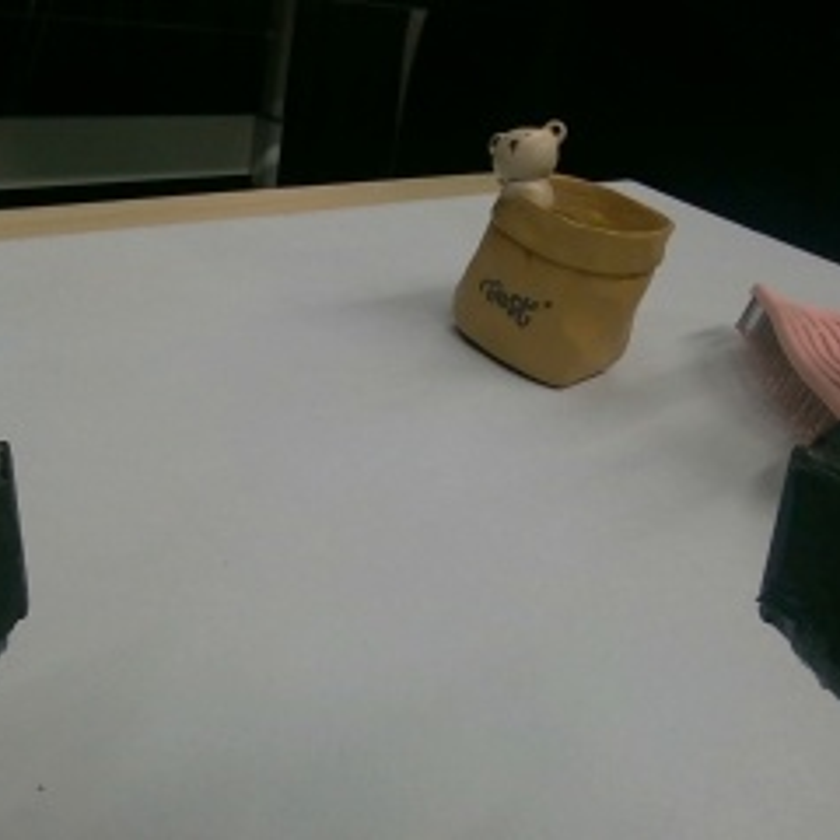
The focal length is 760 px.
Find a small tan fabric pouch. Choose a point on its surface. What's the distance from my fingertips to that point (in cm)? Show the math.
Where the fingertips would meet: pixel (389, 470), depth ≈ 11.4 cm
Small tan fabric pouch: pixel (554, 278), depth ≈ 32.8 cm
Forward = object depth − fingertip depth = 32.8 − 11.4 = 21.4 cm
Right of the fingertips ≈ 9.0 cm
Down from the fingertips ≈ -6.9 cm
Total distance = √(forward² + right² + down²) = √(21.4² + 9.0² + (-6.9)²) = 24.2 cm
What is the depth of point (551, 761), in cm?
19.2
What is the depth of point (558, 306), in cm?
33.3
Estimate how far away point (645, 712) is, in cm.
21.0
